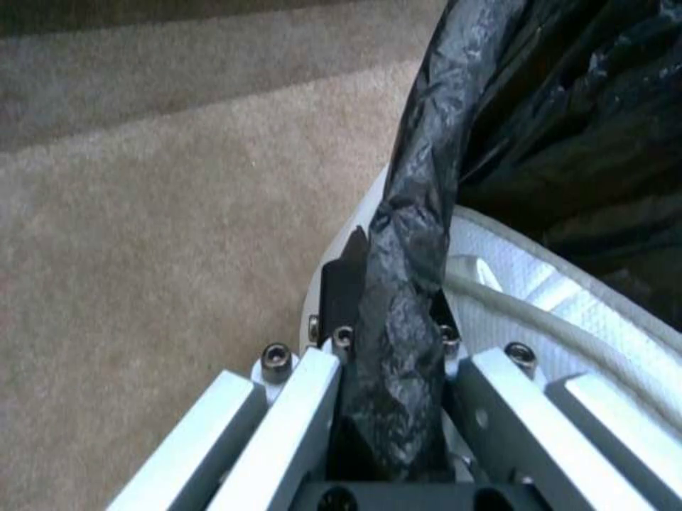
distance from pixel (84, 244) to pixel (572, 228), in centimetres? about 45.6 centimetres
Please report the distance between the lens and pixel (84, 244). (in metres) about 0.384 metres
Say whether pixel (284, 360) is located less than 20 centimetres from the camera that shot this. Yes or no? yes
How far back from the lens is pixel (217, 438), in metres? about 0.073 metres
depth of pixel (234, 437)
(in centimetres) about 7.8 centimetres
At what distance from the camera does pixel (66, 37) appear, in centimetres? about 45.3 centimetres
